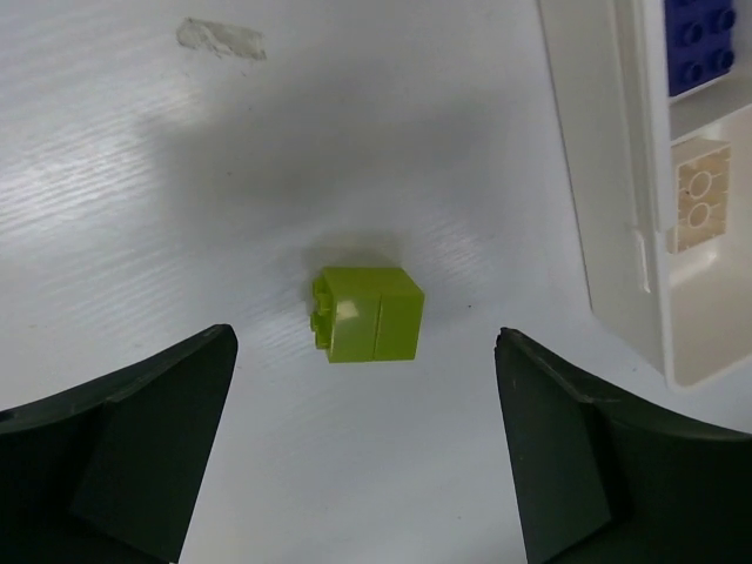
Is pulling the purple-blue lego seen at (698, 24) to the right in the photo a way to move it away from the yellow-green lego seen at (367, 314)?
yes
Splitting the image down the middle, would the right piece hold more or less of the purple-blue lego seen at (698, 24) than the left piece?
more
